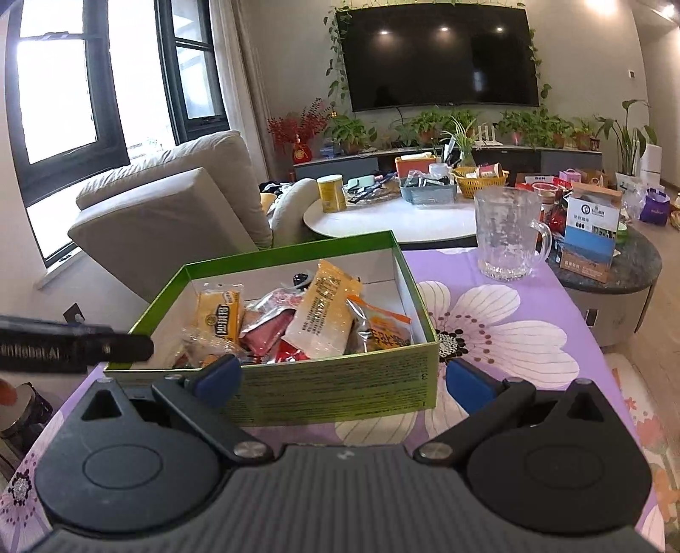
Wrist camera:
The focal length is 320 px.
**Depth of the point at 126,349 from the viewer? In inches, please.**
Roughly 5.7 in from the viewpoint.

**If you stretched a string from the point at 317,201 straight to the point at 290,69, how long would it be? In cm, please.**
About 167.8 cm, straight-line.

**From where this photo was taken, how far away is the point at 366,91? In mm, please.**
Roughly 2102 mm from the viewpoint.

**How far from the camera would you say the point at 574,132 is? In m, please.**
Close to 1.798 m.

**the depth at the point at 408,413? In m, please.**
It's 0.220 m away.

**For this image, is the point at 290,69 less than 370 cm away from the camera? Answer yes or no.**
yes

